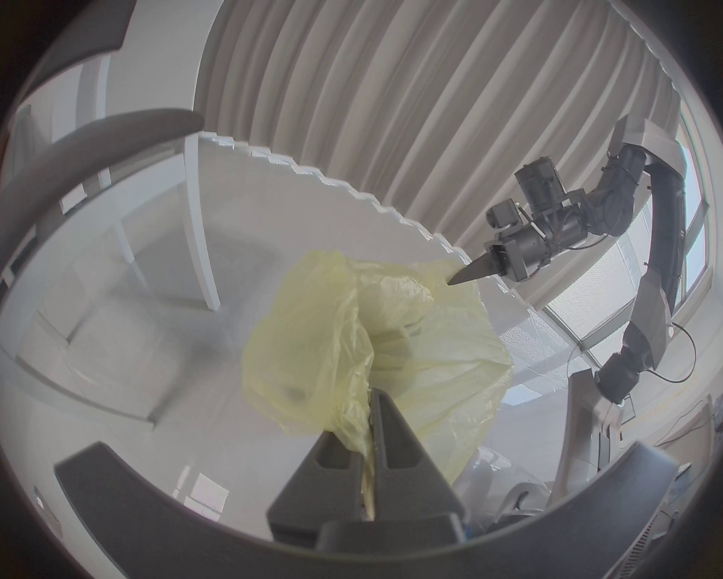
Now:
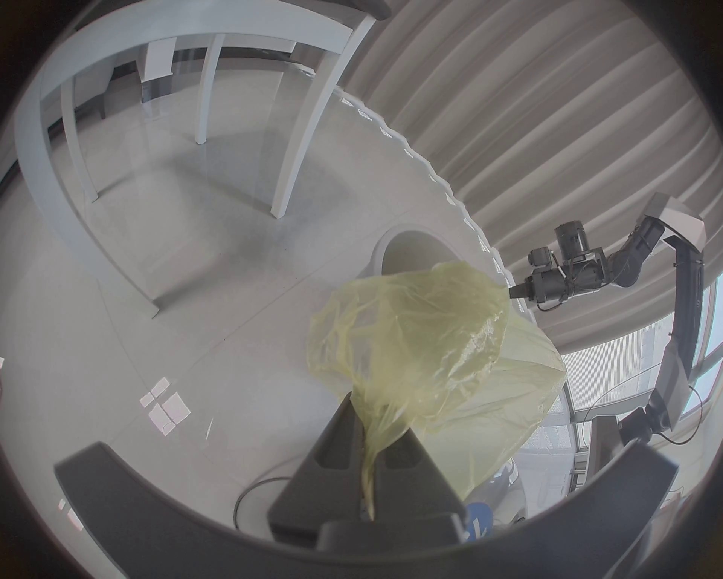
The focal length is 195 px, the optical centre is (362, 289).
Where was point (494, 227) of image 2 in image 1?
[430, 214]
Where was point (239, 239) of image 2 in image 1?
[192, 342]
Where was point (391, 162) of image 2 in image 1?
[309, 199]
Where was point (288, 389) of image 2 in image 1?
[275, 451]
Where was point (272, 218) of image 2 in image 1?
[210, 311]
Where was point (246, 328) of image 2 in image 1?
[224, 415]
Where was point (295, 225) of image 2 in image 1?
[233, 309]
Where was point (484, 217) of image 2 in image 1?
[417, 210]
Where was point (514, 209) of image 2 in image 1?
[440, 192]
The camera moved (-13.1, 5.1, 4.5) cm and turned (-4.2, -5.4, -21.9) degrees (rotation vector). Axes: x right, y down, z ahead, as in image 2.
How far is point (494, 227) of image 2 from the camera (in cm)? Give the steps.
Same point in image 1: (430, 214)
Lens distortion: too large to triangulate
Depth by eye ≈ 105.5 cm
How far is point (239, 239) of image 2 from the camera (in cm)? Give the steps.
Same point in image 1: (192, 342)
Lens distortion: too large to triangulate
Depth by eye ≈ 37.2 cm
